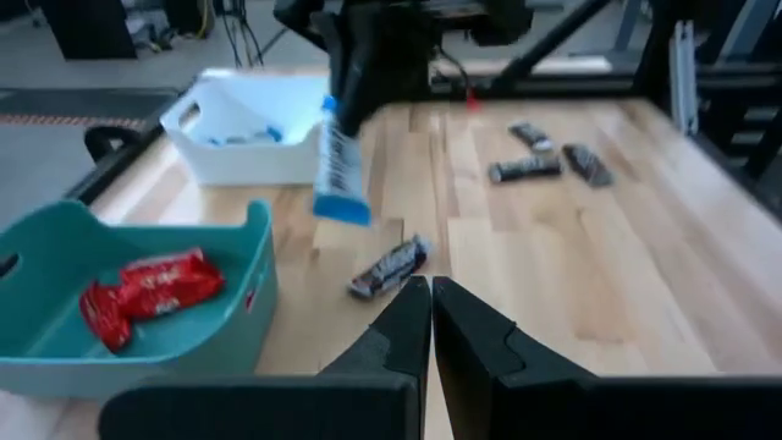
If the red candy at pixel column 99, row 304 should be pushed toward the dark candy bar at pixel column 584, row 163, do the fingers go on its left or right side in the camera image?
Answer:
Left
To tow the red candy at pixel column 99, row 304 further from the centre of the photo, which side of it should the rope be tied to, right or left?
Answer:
Left
